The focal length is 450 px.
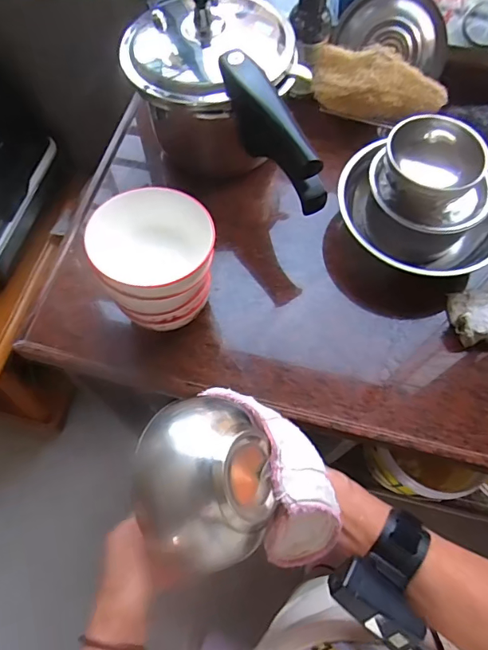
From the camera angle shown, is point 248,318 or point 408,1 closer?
point 248,318

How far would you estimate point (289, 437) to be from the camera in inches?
14.59

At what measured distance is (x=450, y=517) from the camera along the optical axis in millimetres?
1239

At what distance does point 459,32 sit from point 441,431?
60.6cm

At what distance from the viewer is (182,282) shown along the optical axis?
0.479m

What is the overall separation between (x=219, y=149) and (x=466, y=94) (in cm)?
41.2

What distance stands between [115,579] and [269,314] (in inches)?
14.27

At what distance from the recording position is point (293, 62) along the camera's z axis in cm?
57.9

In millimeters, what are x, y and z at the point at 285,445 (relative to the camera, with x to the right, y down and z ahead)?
(34, 97, 364)

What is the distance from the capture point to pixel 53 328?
0.586 m

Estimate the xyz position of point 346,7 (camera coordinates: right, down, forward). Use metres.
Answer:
(0.151, -0.467, 0.666)

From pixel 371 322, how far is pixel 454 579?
32.4 cm

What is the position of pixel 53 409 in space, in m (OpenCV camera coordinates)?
(-0.531, 0.235, 1.263)

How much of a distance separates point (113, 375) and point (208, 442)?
26.7cm

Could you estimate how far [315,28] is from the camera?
64.6 centimetres

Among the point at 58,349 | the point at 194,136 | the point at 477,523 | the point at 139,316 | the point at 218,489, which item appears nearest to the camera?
the point at 218,489

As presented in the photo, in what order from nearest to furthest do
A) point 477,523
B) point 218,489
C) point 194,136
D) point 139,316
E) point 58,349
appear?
1. point 218,489
2. point 139,316
3. point 58,349
4. point 194,136
5. point 477,523

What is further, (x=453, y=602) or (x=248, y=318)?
(x=248, y=318)

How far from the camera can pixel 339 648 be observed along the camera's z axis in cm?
37.2

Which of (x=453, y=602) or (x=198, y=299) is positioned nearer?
(x=453, y=602)

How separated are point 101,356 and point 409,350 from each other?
0.394 metres

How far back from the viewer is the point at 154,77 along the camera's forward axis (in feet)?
1.888

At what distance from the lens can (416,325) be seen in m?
0.591
